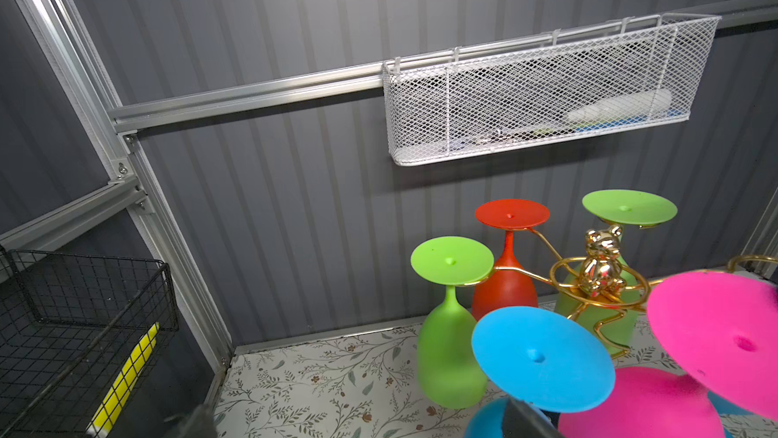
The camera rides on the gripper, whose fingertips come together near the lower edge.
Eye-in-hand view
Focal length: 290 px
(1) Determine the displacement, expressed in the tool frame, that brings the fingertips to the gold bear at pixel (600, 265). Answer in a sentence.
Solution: You'd move 7.7 inches to the right, 1.0 inches down and 5.5 inches forward.
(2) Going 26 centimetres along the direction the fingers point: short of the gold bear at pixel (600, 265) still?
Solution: No.
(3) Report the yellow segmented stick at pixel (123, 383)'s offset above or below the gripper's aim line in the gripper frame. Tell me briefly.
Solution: Move the gripper 4.9 inches down.
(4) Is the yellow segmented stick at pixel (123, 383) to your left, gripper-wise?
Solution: Yes.
